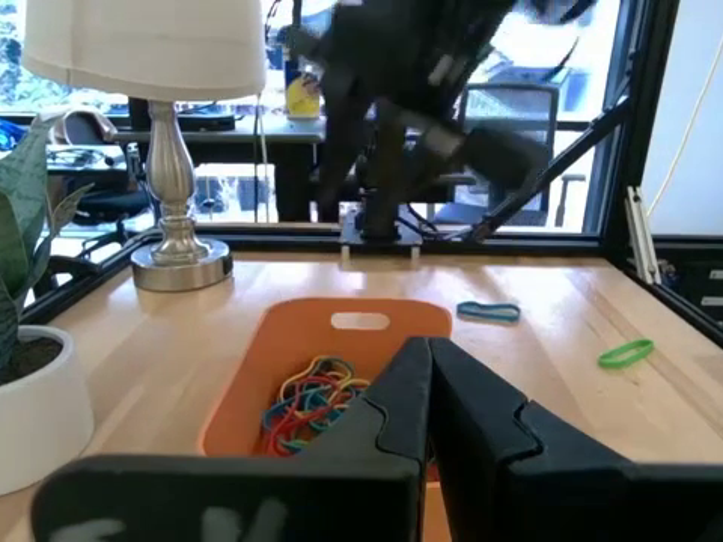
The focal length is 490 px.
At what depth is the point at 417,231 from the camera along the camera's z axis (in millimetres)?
780

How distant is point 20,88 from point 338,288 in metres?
3.438

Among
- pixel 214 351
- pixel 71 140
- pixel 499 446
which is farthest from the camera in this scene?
pixel 71 140

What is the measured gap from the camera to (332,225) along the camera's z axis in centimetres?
83.0

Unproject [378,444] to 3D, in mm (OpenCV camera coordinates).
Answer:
(2, 22, 61)

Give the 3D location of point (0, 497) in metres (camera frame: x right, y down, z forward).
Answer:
(-0.225, 0.142, 0.305)

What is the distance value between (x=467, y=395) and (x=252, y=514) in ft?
0.159

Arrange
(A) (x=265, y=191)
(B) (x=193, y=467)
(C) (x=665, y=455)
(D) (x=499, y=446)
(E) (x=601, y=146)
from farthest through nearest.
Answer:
(A) (x=265, y=191) → (E) (x=601, y=146) → (C) (x=665, y=455) → (D) (x=499, y=446) → (B) (x=193, y=467)

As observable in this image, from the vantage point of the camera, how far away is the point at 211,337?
1.656 ft

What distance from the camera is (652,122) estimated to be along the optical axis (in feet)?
2.177

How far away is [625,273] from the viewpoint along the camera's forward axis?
69.3cm

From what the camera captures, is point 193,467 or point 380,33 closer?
point 193,467

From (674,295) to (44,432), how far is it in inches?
26.16

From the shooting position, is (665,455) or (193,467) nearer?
(193,467)

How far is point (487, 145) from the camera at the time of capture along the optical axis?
0.263 metres

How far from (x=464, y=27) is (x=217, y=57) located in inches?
13.87

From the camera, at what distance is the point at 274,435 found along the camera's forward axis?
1.051ft

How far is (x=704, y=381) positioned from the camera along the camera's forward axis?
0.427m

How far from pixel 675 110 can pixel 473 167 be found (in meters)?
2.599

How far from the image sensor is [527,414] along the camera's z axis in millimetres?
68

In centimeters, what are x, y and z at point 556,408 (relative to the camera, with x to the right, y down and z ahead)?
(15.9, 11.2, 39.1)

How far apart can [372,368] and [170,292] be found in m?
0.321

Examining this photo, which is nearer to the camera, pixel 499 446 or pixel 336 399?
pixel 499 446
